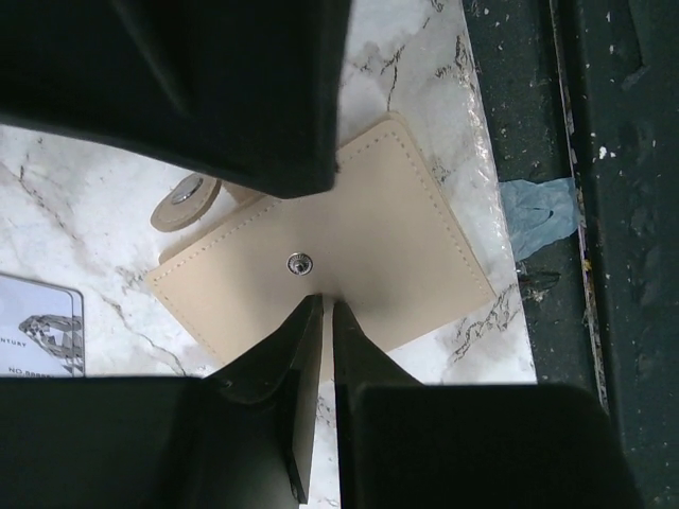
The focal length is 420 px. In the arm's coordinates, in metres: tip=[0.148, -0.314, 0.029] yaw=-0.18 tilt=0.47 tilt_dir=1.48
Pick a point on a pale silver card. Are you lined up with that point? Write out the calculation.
Pale silver card: at (40, 315)
Spot straight below the gripper: (328, 290)
Offset right in the picture ≈ -0.120 m
Offset up in the picture ≈ -0.012 m
Picture right, in the arm's axes = (cos(yaw), sin(yaw)) = (cos(-0.18), sin(-0.18)) = (0.984, -0.179)
Picture up, in the arm's axes = (-sin(yaw), cos(yaw)) = (0.179, 0.984)
Move = offset right · picture right + offset up · picture up = -0.120 · (0.984, -0.179) + (-0.012) · (0.179, 0.984) = (-0.120, 0.010) m
Target = tip + move = (0.148, -0.314) + (-0.120, 0.010) = (0.028, -0.304) m
Distance to move = √((-0.120)² + 0.010²) = 0.120 m
Lined up (within 0.02 m)? 0.120 ≥ 0.02, so no
